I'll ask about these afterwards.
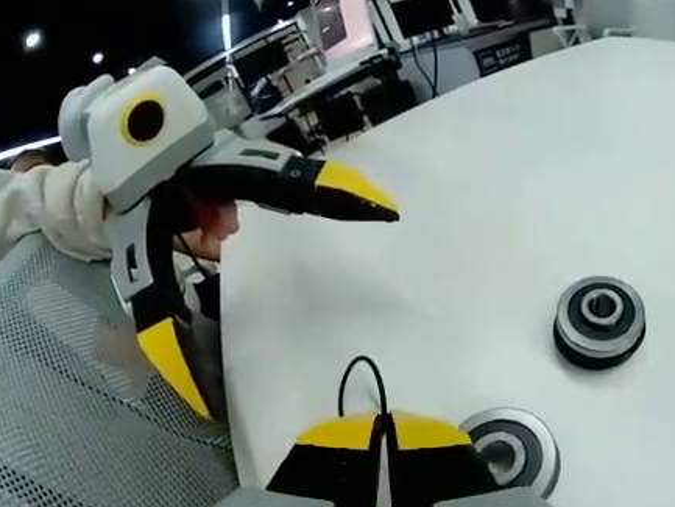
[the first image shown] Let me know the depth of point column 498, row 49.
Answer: 64.0 inches.
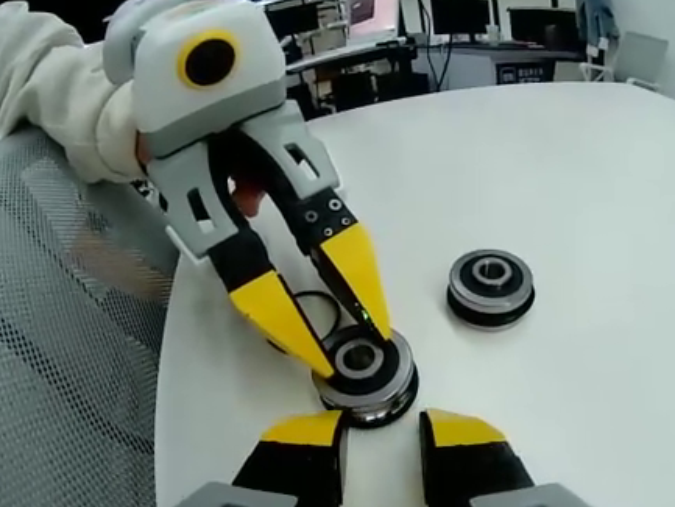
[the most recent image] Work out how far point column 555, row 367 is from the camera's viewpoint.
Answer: 4.5 inches.
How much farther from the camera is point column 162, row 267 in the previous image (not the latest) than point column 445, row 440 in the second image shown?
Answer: 3.0 inches.
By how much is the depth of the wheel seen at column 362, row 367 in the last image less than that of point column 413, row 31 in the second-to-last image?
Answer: 78.5 inches.
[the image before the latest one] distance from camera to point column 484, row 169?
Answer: 10.6 inches.
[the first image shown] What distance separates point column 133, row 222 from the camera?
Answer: 6.4 inches.
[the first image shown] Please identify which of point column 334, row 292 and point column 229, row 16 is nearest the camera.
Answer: Point column 334, row 292.
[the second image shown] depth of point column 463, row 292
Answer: 5.6 inches.
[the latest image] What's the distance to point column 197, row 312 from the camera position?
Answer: 7.9 inches.
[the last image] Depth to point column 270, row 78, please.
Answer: 4.9 inches.
